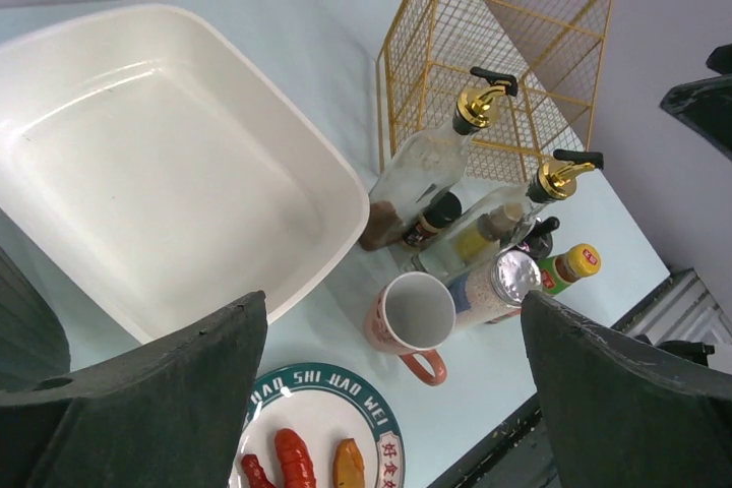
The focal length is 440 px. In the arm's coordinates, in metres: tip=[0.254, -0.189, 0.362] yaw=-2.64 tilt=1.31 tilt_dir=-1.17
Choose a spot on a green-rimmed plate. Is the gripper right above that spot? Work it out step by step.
Green-rimmed plate: at (314, 399)
Where the gripper would land: (272, 393)
Error right in the image ≈ 0.044 m
Error up in the image ≈ -0.003 m
Image right, in the arm's axes = (cos(yaw), sin(yaw)) = (cos(-2.64), sin(-2.64)) = (-0.877, -0.481)
Image up, in the arm's axes = (-sin(yaw), cos(yaw)) = (0.481, -0.877)
Move = error right × image right + error up × image up = 0.044 × (-0.877, -0.481) + (-0.003) × (0.481, -0.877) = (-0.040, -0.019) m
New position = tip + move = (0.254, -0.189) + (-0.040, -0.019) = (0.214, -0.208) m
Length of the move = √((-0.040)² + (-0.019)²) = 0.044 m
Lined up (within 0.02 m)? 0.044 ≥ 0.02, so no
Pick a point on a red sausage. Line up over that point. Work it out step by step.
Red sausage: at (297, 467)
Where the gripper would land: (272, 393)
Error right in the image ≈ 0.028 m
Error up in the image ≈ -0.067 m
Image right, in the arm's axes = (cos(yaw), sin(yaw)) = (cos(-2.64), sin(-2.64)) = (-0.877, -0.481)
Image up, in the arm's axes = (-sin(yaw), cos(yaw)) = (0.481, -0.877)
Move = error right × image right + error up × image up = 0.028 × (-0.877, -0.481) + (-0.067) × (0.481, -0.877) = (-0.057, 0.045) m
New position = tip + move = (0.254, -0.189) + (-0.057, 0.045) = (0.197, -0.144) m
Length of the move = √((-0.057)² + 0.045²) = 0.073 m
Already lined up (within 0.02 m)? 0.073 ≥ 0.02, so no
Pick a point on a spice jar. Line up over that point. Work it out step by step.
Spice jar: at (488, 290)
Where the gripper would land: (272, 393)
Error right in the image ≈ 0.195 m
Error up in the image ≈ 0.100 m
Image right, in the arm's axes = (cos(yaw), sin(yaw)) = (cos(-2.64), sin(-2.64)) = (-0.877, -0.481)
Image up, in the arm's axes = (-sin(yaw), cos(yaw)) = (0.481, -0.877)
Move = error right × image right + error up × image up = 0.195 × (-0.877, -0.481) + 0.100 × (0.481, -0.877) = (-0.123, -0.181) m
New position = tip + move = (0.254, -0.189) + (-0.123, -0.181) = (0.131, -0.370) m
Length of the move = √((-0.123)² + (-0.181)²) = 0.219 m
Already lined up (within 0.02 m)? 0.219 ≥ 0.02, so no
